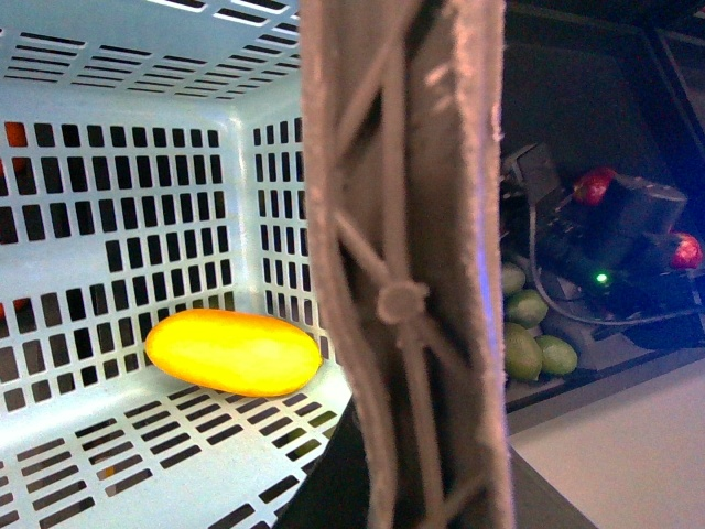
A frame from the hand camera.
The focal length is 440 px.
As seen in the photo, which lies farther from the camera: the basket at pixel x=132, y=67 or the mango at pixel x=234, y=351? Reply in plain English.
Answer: Of the basket at pixel x=132, y=67 and the mango at pixel x=234, y=351, the one with the larger depth is the mango.
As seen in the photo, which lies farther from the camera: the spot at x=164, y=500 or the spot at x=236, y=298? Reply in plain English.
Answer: Between the spot at x=164, y=500 and the spot at x=236, y=298, the object deeper in the scene is the spot at x=236, y=298.
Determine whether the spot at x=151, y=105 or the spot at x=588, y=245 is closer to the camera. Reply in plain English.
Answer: Of the spot at x=151, y=105 and the spot at x=588, y=245, nearest the camera position is the spot at x=151, y=105.
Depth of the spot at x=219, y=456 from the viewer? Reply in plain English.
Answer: The z-distance from the camera to the spot at x=219, y=456 is 25.6 centimeters.
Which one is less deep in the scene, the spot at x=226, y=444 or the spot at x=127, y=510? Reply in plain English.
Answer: Between the spot at x=226, y=444 and the spot at x=127, y=510, the one that comes first in depth is the spot at x=127, y=510.
